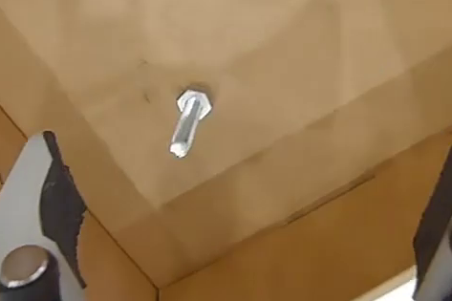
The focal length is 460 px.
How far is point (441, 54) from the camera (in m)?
0.217
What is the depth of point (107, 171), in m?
0.210
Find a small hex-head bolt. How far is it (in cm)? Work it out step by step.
Location: (188, 121)
Edges: (169, 151), (201, 90)
Size in the image = sqrt((201 - 169)^2 + (151 - 90)^2) = 69 px
Physical size ≈ 3.1 cm
Depth = focal length * physical size / size in the image = 460 * 3.1 / 69 = 20.7 cm
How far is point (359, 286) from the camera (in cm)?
18.4
